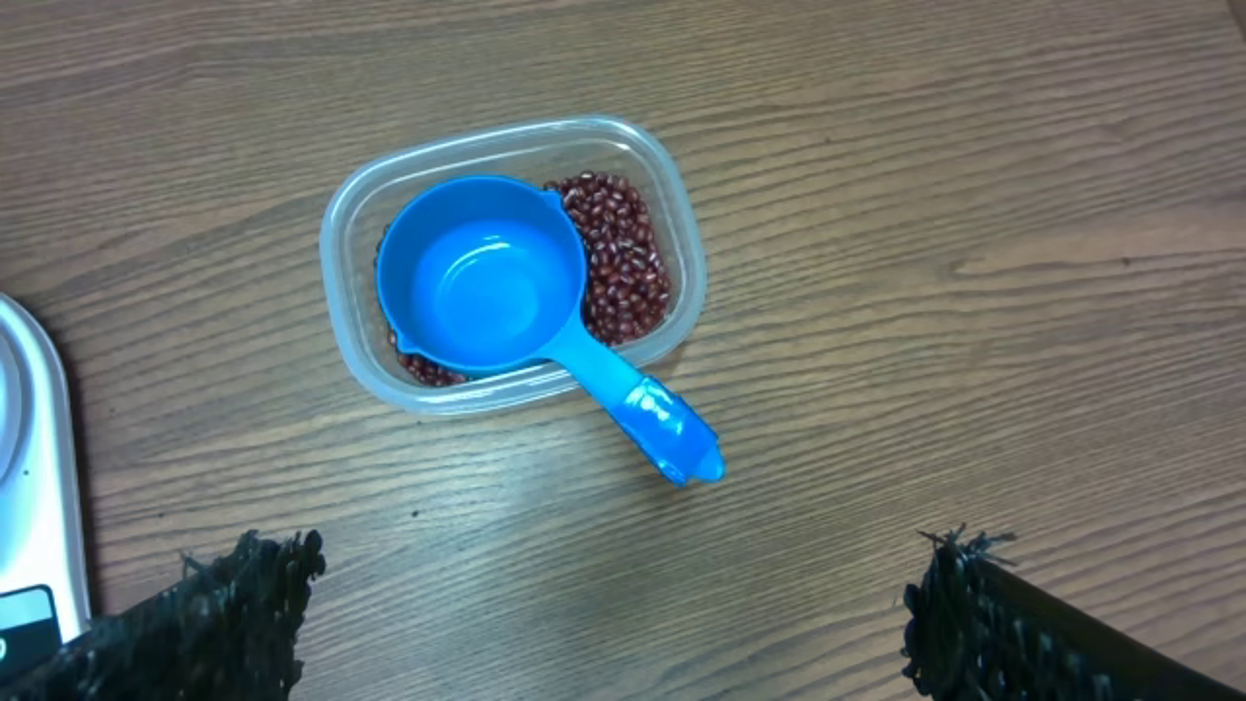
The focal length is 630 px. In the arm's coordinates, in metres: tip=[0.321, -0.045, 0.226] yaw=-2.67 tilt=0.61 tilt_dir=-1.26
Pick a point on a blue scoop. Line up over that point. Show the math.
Blue scoop: pixel (483, 279)
Going straight down, the gripper lands at: (568, 495)
Offset right in the image ≈ -0.044 m
Offset up in the image ≈ 0.103 m
Image right, in the arm's axes = (cos(yaw), sin(yaw)) = (cos(-2.67), sin(-2.67)) = (-0.891, -0.454)
Image up, in the arm's axes = (-sin(yaw), cos(yaw)) = (0.454, -0.891)
Move = offset right × image right + offset up × image up = -0.044 × (-0.891, -0.454) + 0.103 × (0.454, -0.891) = (0.086, -0.072) m
Target = tip + move = (0.321, -0.045) + (0.086, -0.072) = (0.407, -0.117) m
Length of the move = √(0.086² + (-0.072)²) = 0.112 m
Lined up already (within 0.02 m)? 0.112 ≥ 0.02, so no
